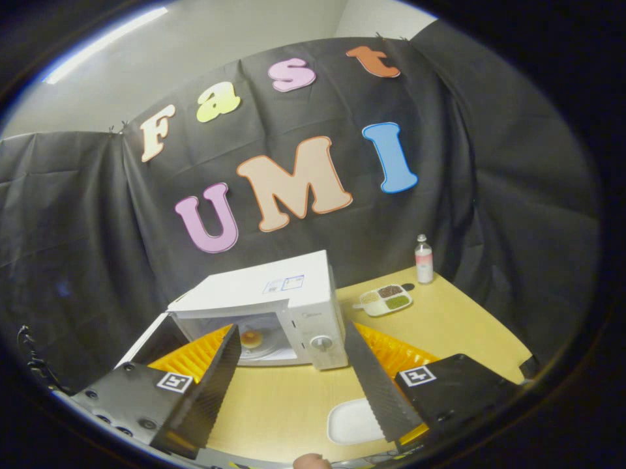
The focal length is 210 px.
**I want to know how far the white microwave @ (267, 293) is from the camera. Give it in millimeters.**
About 431 millimeters from the camera.

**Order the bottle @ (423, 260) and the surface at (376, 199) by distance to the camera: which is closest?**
The bottle @ (423, 260) is nearer.

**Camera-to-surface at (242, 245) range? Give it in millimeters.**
The depth is 822 millimeters.

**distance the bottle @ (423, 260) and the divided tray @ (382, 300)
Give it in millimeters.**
211 millimeters

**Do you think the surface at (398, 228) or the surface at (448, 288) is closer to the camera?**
Should be the surface at (448, 288).

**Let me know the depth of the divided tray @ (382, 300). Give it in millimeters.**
Depth: 651 millimeters.

